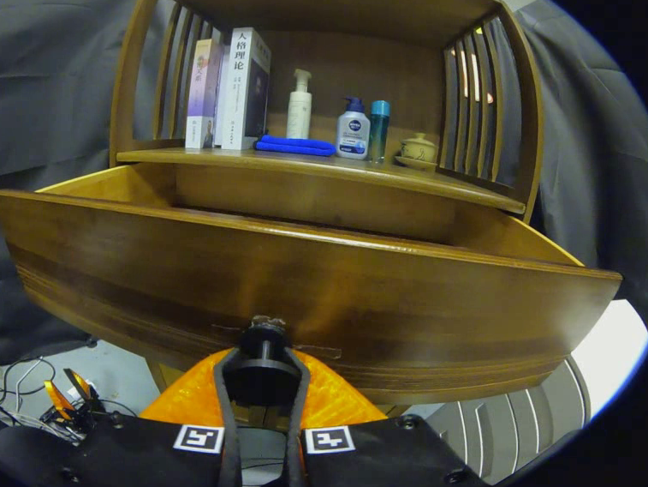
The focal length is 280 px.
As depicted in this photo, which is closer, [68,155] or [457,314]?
[457,314]

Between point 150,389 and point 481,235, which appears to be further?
point 150,389

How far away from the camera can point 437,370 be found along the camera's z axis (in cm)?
16.0

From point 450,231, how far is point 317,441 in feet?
1.451

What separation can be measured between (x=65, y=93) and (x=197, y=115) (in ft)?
2.186

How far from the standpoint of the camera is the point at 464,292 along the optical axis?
0.135m

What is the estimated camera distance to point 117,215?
117 millimetres

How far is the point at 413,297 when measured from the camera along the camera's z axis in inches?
5.31

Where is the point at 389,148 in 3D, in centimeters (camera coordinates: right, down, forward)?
(15.4, -23.6, 58.0)

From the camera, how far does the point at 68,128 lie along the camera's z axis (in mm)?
527

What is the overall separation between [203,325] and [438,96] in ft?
2.197

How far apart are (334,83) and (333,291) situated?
591 millimetres

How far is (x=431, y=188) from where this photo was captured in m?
0.276

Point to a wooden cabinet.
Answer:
(312,179)

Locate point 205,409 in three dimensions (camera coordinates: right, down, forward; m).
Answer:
(-0.039, 0.070, 0.079)

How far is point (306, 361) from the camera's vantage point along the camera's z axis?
0.416 ft

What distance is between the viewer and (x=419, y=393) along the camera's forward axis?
16.9cm

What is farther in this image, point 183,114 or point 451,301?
point 183,114

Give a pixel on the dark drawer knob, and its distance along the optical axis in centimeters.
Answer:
(262,351), 12.6 centimeters
